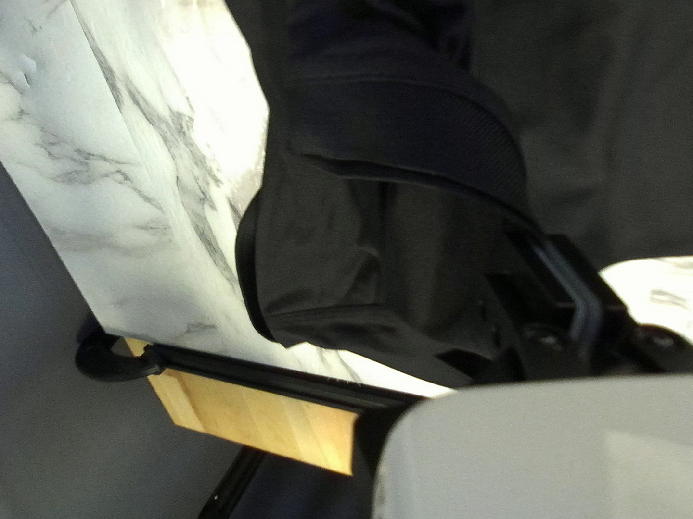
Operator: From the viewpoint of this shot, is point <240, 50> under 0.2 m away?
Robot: no
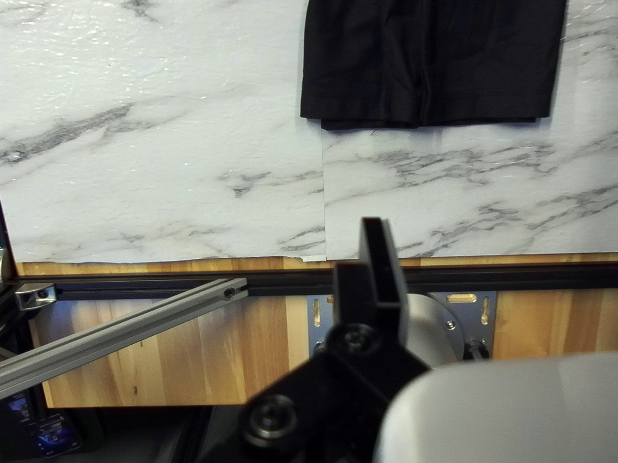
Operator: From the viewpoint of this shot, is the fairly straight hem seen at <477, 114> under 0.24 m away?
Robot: no
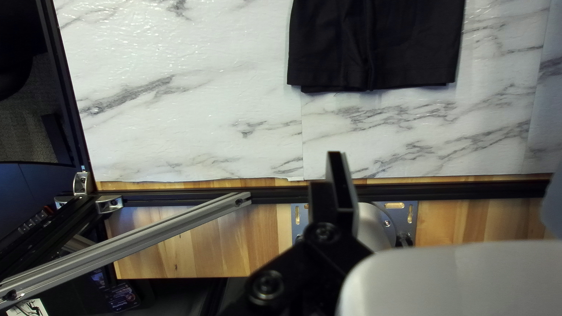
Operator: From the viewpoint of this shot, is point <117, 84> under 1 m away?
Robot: yes
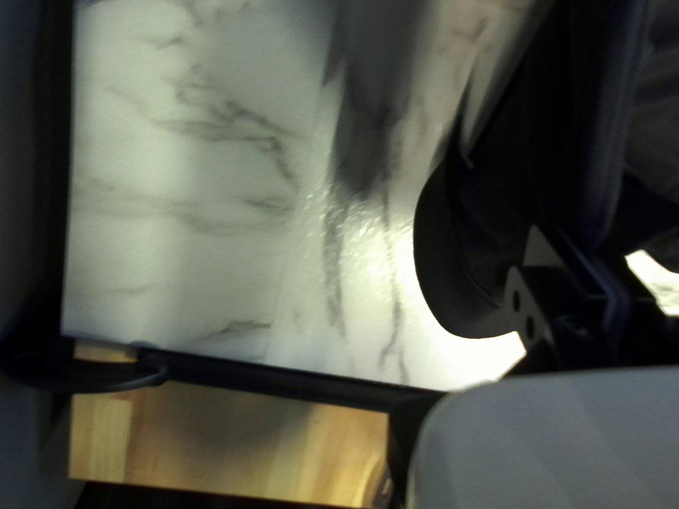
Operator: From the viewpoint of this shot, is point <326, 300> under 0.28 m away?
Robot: no
